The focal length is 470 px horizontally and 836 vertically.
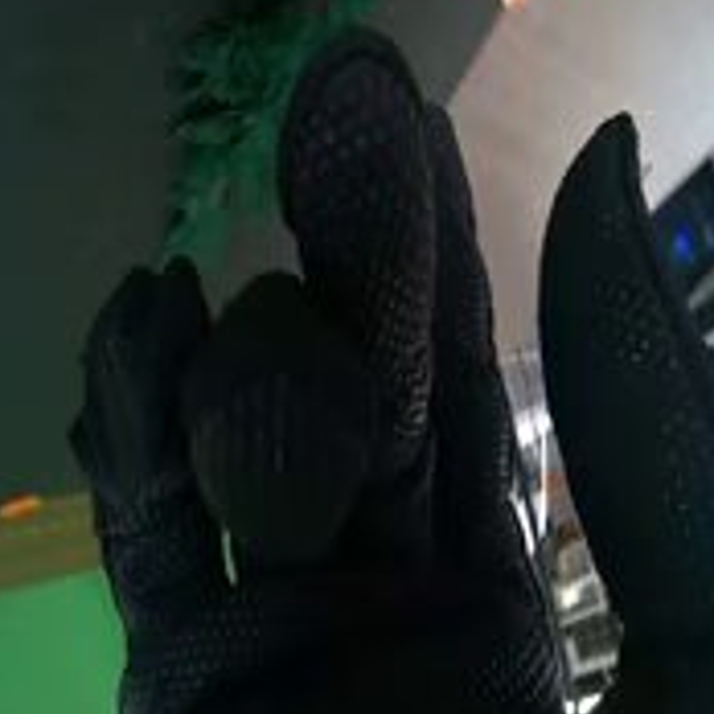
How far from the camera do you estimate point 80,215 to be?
0.171m

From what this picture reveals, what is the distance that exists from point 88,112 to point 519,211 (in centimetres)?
25.2

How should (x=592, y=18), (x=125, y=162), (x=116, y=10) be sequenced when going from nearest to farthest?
(x=116, y=10) → (x=125, y=162) → (x=592, y=18)

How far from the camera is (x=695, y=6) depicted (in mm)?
254

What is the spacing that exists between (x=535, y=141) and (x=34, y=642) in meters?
1.190

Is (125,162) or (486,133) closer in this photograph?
(125,162)

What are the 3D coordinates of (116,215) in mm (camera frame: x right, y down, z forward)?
(-95, -32, 178)

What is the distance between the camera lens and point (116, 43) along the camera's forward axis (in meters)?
0.139

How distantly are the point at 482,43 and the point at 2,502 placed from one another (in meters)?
0.312

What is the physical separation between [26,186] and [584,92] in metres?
0.267

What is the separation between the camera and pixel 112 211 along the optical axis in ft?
0.577

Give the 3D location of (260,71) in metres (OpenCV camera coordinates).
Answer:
(-0.033, -0.055, 0.157)

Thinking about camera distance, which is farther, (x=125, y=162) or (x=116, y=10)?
(x=125, y=162)

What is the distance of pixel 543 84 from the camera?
24.1cm

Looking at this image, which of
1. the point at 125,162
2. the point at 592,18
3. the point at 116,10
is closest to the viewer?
the point at 116,10

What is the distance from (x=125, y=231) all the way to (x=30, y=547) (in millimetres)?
230

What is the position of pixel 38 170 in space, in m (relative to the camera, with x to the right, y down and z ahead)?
(-0.110, -0.036, 0.153)

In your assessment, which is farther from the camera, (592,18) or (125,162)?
(592,18)

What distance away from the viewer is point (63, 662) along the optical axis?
3.397ft

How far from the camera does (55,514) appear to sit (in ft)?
1.020

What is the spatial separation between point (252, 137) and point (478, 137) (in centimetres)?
12.8

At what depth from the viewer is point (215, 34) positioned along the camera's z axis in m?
0.149

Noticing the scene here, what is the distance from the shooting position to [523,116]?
0.249 m
